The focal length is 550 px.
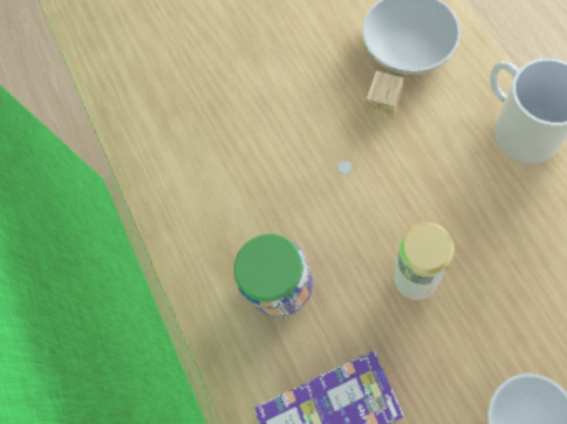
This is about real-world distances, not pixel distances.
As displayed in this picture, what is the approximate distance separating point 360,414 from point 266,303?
0.475ft

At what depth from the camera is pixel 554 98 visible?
0.67 m

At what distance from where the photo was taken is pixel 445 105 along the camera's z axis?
723 mm

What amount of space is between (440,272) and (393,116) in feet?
0.90

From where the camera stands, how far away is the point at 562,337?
0.60 metres

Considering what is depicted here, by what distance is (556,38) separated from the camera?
5.263 feet

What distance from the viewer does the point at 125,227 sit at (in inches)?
62.18

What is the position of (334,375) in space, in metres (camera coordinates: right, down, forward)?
(0.052, 0.163, 0.557)

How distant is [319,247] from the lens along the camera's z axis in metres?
0.68

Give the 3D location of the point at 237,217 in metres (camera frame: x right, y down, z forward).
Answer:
(-0.054, 0.007, 0.707)

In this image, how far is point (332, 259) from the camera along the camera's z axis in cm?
67.1

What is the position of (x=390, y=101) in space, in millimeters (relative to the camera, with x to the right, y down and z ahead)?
(138, -142, 697)

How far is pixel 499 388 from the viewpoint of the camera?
564 millimetres

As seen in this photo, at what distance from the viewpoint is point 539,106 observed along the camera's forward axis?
698mm
